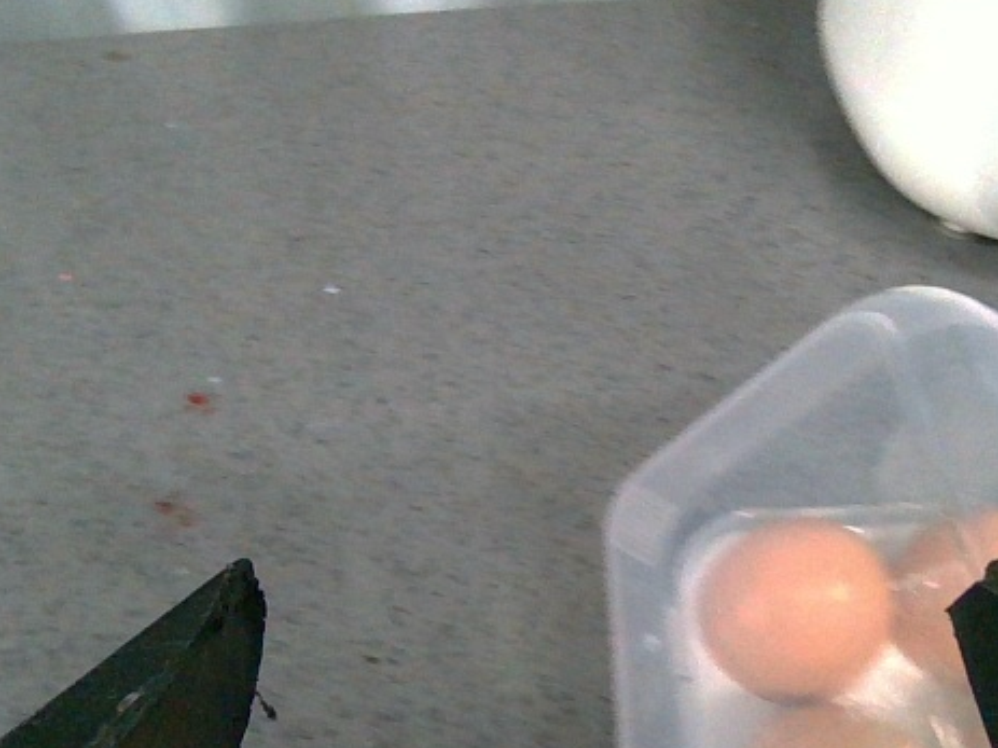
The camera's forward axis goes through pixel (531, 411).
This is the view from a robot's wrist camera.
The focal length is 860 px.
### how far is the egg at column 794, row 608 from the camera along each axis (x right, y up, z backward)? give three numbers in centimetres.
(5.5, -4.1, -18.0)

